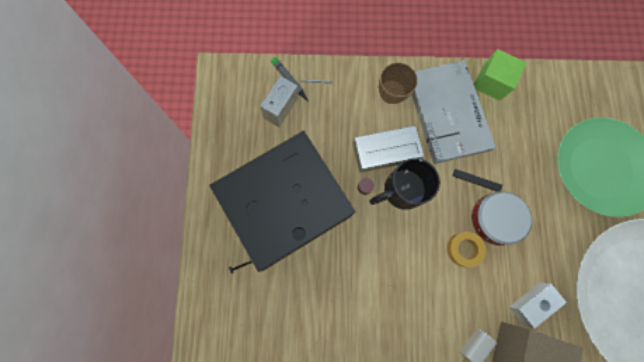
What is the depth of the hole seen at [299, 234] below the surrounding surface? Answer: approximately 20 millimeters
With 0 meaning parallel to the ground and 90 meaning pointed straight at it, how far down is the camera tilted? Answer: approximately 78 deg
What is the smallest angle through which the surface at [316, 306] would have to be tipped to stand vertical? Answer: approximately 90 deg
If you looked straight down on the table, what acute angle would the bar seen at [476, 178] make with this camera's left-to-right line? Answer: approximately 19 deg
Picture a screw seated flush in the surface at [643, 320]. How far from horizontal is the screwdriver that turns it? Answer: approximately 90 deg
